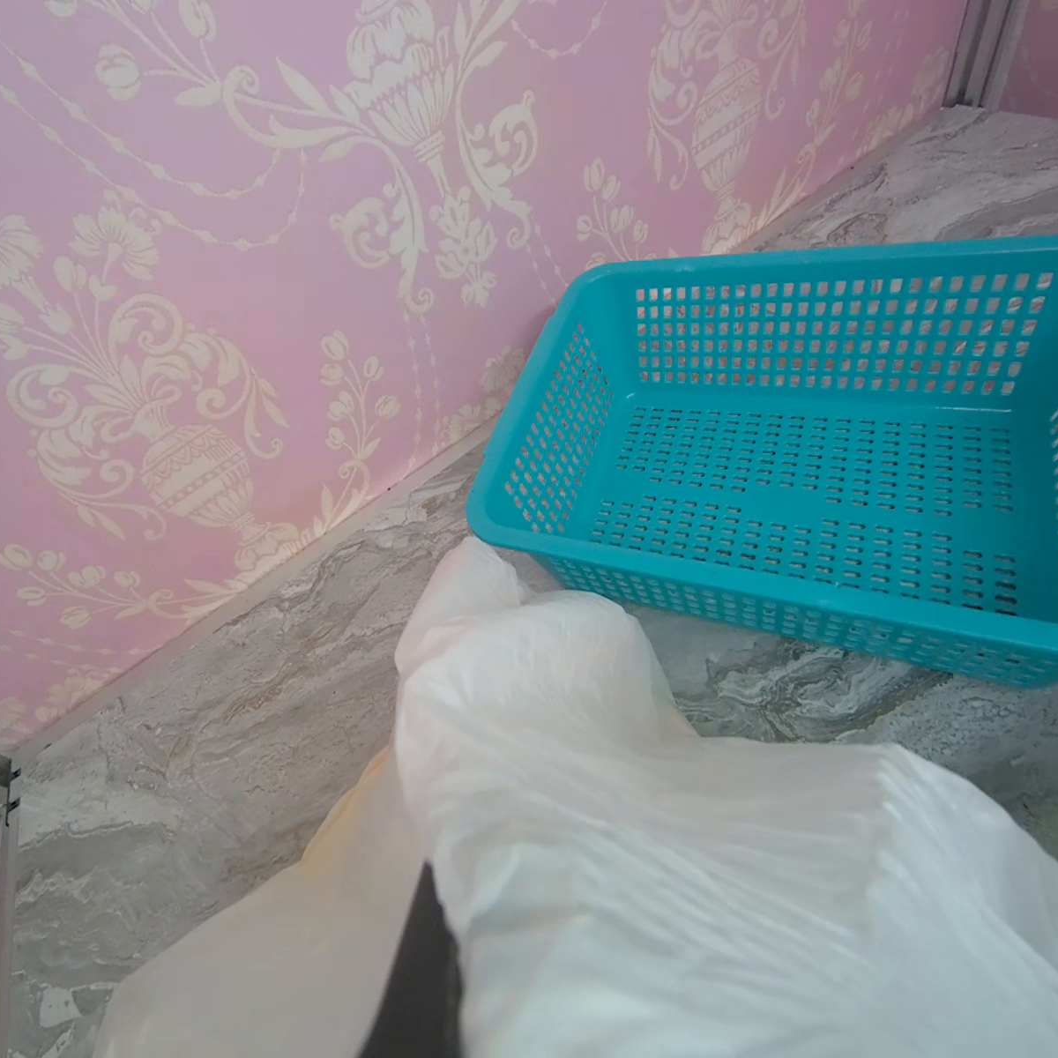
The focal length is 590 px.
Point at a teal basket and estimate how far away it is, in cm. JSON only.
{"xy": [928, 457], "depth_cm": 42.5}
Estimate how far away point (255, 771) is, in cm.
45.1
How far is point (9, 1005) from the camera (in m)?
0.40
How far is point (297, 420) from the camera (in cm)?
51.7
